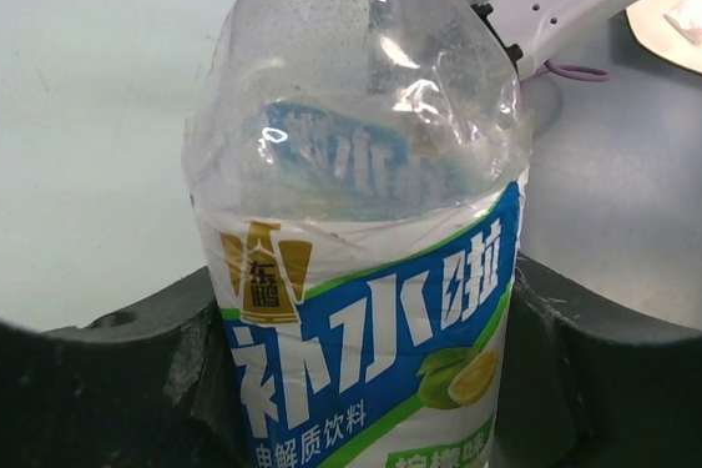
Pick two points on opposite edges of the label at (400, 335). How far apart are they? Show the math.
Actual size ≈ 4.9 cm
Edges: (233, 353), (504, 324)
Size in the image = √((504 − 233)² + (353 − 324)²) = 273 px
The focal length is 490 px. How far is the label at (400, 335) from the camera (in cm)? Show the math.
Distance from the camera = focal length × actual size / size in the image = 490 × 4.9 / 273 = 8.8 cm
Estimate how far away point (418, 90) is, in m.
0.08
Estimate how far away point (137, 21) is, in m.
0.51
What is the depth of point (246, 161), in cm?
8.0
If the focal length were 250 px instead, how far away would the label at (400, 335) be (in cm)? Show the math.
Distance from the camera = focal length × actual size / size in the image = 250 × 4.9 / 273 = 4.5 cm
